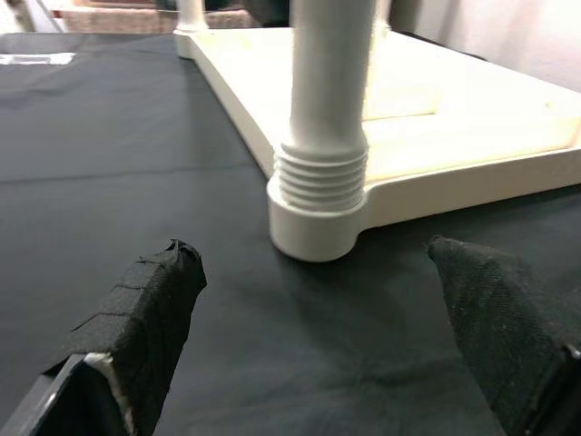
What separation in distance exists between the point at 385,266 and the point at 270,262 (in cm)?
6.7

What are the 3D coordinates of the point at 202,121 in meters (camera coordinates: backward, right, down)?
(-0.379, -0.095, -0.100)

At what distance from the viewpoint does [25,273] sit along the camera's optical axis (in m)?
0.202

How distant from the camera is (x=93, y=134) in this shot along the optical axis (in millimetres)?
343

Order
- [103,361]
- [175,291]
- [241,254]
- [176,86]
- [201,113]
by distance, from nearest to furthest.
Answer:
[103,361] → [175,291] → [241,254] → [201,113] → [176,86]

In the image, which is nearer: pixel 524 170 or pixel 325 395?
pixel 325 395

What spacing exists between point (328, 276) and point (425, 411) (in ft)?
0.270

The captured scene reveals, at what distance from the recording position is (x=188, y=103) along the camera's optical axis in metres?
0.421

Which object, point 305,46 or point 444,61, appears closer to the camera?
point 305,46

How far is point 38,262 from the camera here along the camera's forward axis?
20.9 cm

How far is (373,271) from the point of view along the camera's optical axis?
0.213 meters

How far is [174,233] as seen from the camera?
23.3 centimetres

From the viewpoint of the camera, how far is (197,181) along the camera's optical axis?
0.936ft

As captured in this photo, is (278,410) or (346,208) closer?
(278,410)

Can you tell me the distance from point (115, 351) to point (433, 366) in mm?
148

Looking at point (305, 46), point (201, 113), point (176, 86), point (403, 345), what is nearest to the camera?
point (305, 46)

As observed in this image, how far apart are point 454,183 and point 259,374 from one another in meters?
0.159

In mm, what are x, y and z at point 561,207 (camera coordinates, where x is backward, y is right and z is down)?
(-275, 201, -8)

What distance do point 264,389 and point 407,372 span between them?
0.208 feet

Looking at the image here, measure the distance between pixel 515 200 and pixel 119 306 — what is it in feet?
0.963

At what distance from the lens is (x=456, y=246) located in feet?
0.306

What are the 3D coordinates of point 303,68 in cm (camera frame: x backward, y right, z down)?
(-15.1, 0.4, -6.1)

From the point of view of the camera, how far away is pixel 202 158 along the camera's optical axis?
31.4 cm
